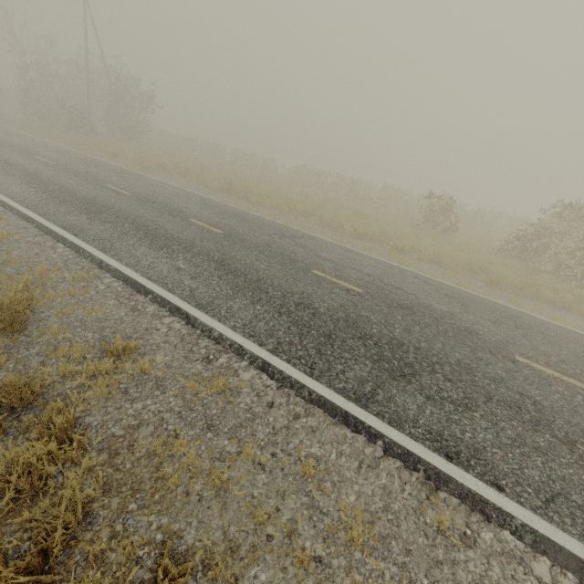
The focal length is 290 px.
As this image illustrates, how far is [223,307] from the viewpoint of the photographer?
5.89 metres

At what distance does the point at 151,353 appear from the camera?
4.66m

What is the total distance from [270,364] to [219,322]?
1366mm

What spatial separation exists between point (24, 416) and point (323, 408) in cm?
370

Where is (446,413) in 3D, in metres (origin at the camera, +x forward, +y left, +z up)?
(4.41, -2.33, -1.84)

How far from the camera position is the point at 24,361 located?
4.08m

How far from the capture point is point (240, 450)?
11.6 feet

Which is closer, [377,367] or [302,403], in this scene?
[302,403]

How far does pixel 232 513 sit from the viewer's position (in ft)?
9.67

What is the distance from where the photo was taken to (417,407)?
14.5ft

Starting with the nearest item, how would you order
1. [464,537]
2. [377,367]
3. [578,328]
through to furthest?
[464,537]
[377,367]
[578,328]

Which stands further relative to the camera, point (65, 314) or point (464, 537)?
point (65, 314)

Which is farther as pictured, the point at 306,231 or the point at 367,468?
the point at 306,231

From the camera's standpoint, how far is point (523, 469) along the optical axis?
3809 mm

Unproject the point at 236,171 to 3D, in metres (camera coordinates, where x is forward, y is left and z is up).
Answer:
(24.59, 4.65, 10.18)

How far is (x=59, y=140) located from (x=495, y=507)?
100ft

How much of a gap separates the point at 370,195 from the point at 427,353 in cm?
1981

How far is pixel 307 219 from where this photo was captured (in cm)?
1430

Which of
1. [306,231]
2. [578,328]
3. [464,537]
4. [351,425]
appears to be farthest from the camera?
[306,231]

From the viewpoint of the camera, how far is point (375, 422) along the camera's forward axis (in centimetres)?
409

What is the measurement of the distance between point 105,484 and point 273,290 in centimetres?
453
